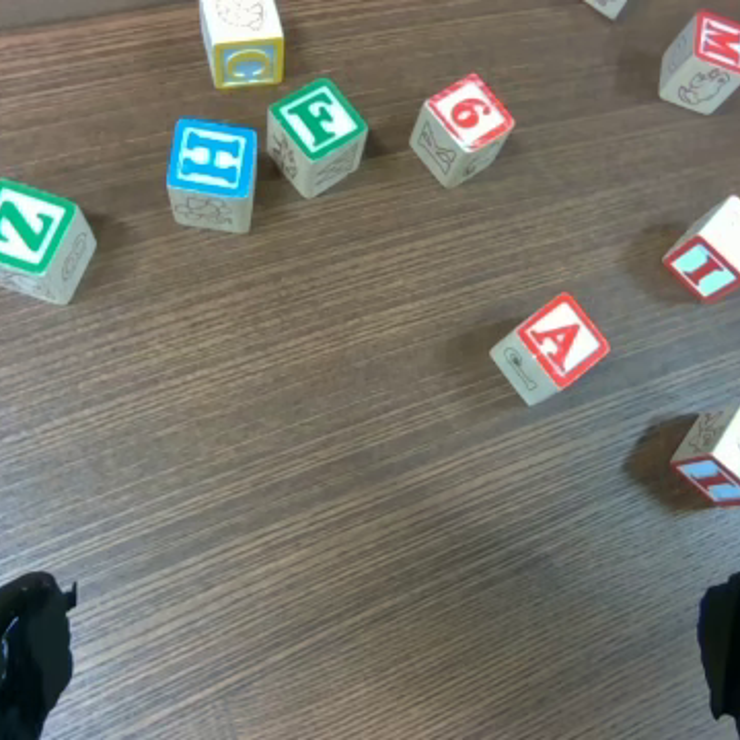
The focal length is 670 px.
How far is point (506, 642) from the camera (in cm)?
25.2
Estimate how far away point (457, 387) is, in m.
0.275
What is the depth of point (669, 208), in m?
0.320
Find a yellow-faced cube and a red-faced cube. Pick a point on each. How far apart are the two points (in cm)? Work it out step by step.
Yellow-faced cube: pixel (235, 64), depth ≈ 27.5 cm
Red-faced cube: pixel (463, 124), depth ≈ 27.2 cm
Gap across the image ≈ 9.8 cm
Depth gap = 27.5 − 27.2 = 0.3 cm
Straight-line distance = √(gap across the image² + depth gap²) = √(9.8² + 0.3²) = 9.8 cm
